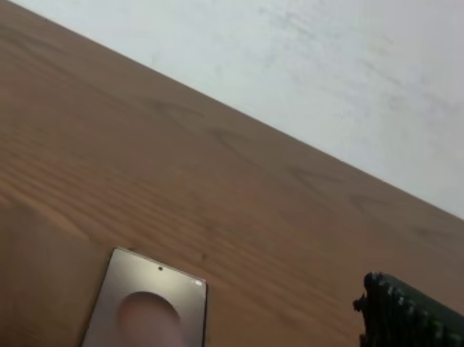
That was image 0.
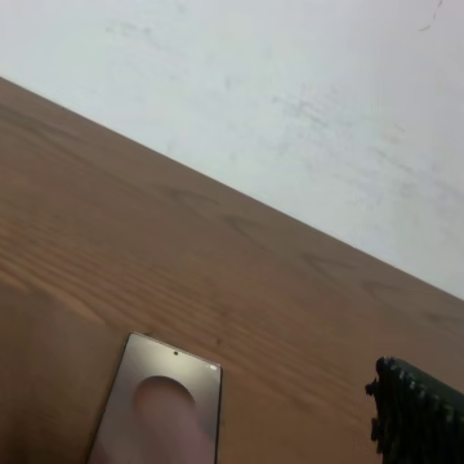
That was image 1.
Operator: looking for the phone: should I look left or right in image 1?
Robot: left
